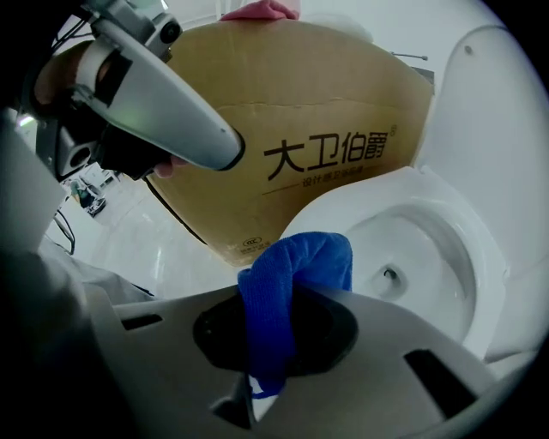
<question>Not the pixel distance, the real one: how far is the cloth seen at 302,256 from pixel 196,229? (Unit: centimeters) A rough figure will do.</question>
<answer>31 centimeters</answer>
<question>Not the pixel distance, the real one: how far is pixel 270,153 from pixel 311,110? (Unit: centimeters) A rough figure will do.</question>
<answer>11 centimeters</answer>
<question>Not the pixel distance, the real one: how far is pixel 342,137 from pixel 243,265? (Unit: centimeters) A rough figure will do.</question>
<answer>57 centimeters</answer>
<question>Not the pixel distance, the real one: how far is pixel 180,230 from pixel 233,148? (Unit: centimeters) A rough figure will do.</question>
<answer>87 centimeters</answer>
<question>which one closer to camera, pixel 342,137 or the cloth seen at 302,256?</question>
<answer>the cloth seen at 302,256</answer>
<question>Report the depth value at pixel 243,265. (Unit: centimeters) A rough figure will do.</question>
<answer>54 centimeters</answer>
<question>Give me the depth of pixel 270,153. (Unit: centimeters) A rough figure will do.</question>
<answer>23 centimeters</answer>
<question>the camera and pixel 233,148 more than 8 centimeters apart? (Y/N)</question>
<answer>N</answer>
